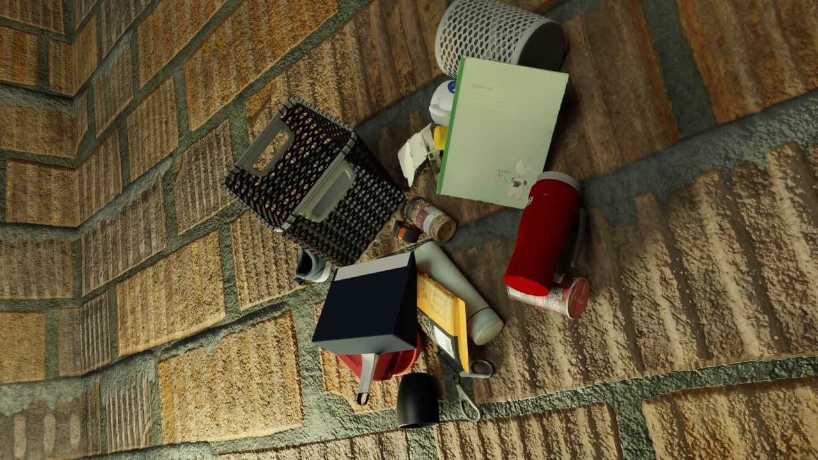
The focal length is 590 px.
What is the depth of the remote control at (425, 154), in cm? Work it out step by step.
Edges: (423, 128), (412, 185)
Actual size parallel to the image plane: about 12.6 cm
Size in the image = sqrt((423 - 412)^2 + (185 - 128)^2) = 58 px
Depth = focal length * actual size / size in the image = 590 * 12.6 / 58 = 128.2 cm
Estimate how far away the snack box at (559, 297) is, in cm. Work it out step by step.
Edges: (507, 287), (583, 312)
Actual size parallel to the image plane: about 13.8 cm
Size in the image = sqrt((583 - 507)^2 + (312 - 287)^2) = 80 px
Depth = focal length * actual size / size in the image = 590 * 13.8 / 80 = 101.8 cm
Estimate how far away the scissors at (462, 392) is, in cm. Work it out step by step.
Edges: (475, 360), (475, 422)
Actual size parallel to the image plane: about 12.2 cm
Size in the image = 422 - 360 = 62 px
Depth = focal length * actual size / size in the image = 590 * 12.2 / 62 = 116.1 cm
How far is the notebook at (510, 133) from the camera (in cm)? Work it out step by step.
Edges: (518, 65), (491, 203)
Actual size parallel to the image plane: about 24.6 cm
Size in the image = sqrt((518 - 491)^2 + (203 - 65)^2) = 141 px
Depth = focal length * actual size / size in the image = 590 * 24.6 / 141 = 102.9 cm
